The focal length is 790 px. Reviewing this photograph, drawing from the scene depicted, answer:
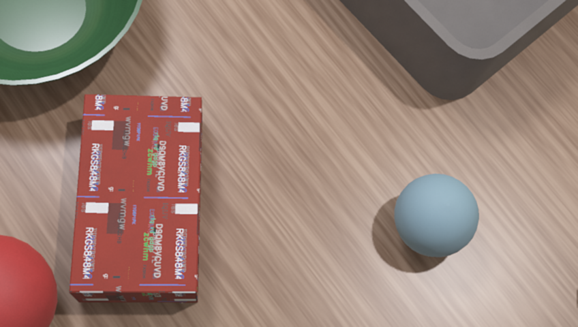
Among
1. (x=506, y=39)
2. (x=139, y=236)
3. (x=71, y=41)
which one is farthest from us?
(x=71, y=41)

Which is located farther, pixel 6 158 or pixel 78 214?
pixel 6 158

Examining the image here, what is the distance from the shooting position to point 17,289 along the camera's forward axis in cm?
45.9

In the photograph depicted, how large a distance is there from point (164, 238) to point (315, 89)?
0.550 ft

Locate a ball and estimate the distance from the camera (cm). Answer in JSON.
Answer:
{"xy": [436, 215], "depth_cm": 51.0}

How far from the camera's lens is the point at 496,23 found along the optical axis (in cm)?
62.1

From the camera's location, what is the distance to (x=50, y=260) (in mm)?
532

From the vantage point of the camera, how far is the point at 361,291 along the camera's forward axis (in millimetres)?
545

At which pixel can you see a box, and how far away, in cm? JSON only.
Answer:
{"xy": [138, 200], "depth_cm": 51.0}

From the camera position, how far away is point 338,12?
61.5cm

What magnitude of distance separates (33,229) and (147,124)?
10.7 cm

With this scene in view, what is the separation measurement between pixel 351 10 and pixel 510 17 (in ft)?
0.42

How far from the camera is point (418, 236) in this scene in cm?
51.8

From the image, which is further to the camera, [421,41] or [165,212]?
[421,41]

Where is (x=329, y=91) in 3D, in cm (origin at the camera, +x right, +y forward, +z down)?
(3.0, 59.2, -5.4)

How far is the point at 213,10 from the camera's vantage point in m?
0.60

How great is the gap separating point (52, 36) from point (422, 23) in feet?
0.88

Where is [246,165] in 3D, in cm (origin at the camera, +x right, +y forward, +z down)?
(-3.1, 56.7, 0.1)

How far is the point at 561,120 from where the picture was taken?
602mm
